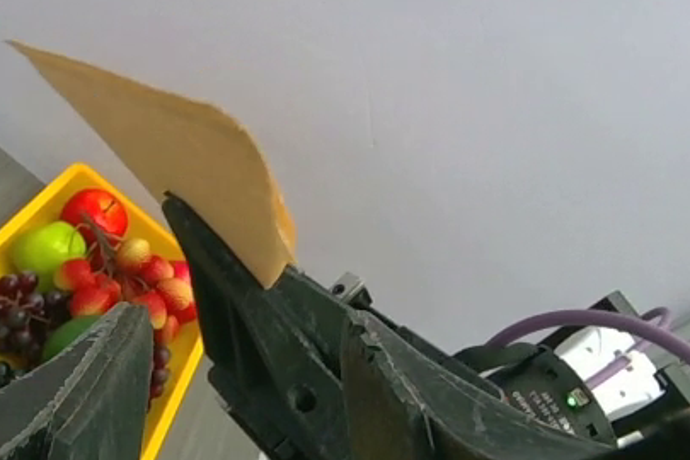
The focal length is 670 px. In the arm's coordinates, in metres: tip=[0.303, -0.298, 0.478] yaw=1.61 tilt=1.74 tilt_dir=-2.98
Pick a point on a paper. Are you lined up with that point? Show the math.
Paper: pixel (183, 147)
Spot straight below the gripper: below the image
Error right in the image: about -0.021 m
Error up in the image: about 0.056 m
Image right, in the arm's axes = (cos(yaw), sin(yaw)) = (cos(1.61), sin(1.61)) = (-0.039, 0.999)
Image up, in the arm's axes = (-sin(yaw), cos(yaw)) = (-0.999, -0.039)
Move = error right * image right + error up * image up = -0.021 * (-0.039, 0.999) + 0.056 * (-0.999, -0.039) = (-0.055, -0.023) m
Goal = tip + move = (0.303, -0.298) + (-0.055, -0.023) = (0.248, -0.321) m
Length of the move = sqrt((-0.055)^2 + (-0.023)^2) = 0.060 m
Lined up (within 0.02 m)? 0.060 >= 0.02, so no
